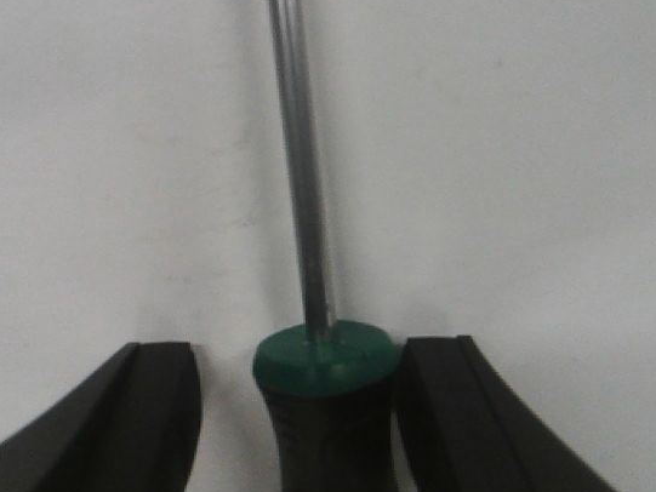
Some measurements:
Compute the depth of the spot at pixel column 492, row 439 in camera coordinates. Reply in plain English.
Approximately 0.083 m.

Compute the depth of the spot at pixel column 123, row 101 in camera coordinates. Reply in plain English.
Approximately 0.114 m.

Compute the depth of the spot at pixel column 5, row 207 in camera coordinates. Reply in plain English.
Approximately 0.117 m.

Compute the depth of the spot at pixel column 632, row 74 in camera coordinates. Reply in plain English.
Approximately 0.117 m.

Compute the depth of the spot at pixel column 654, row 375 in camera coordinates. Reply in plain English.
Approximately 0.130 m.

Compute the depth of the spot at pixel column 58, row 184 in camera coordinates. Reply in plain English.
Approximately 0.117 m.

